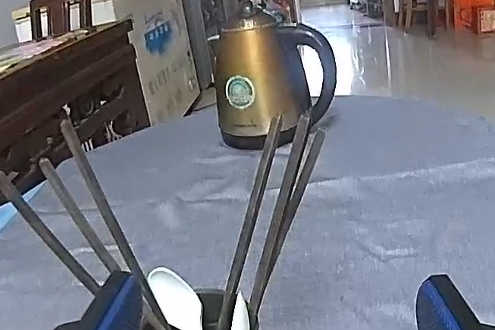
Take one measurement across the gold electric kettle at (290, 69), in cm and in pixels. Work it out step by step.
Actual span: about 19.5 cm
Endpoints: (216, 78), (335, 64)
Apparent span = sqrt((335 - 216)^2 + (78 - 64)^2) = 120 px
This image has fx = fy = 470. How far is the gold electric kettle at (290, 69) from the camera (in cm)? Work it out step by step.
Distance = focal length * actual span / apparent span = 470 * 19.5 / 120 = 76.4 cm
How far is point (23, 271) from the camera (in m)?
0.521
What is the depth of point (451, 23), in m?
4.149
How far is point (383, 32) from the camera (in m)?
4.311
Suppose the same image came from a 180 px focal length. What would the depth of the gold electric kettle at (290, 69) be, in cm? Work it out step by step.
Distance = focal length * actual span / apparent span = 180 * 19.5 / 120 = 29.2 cm
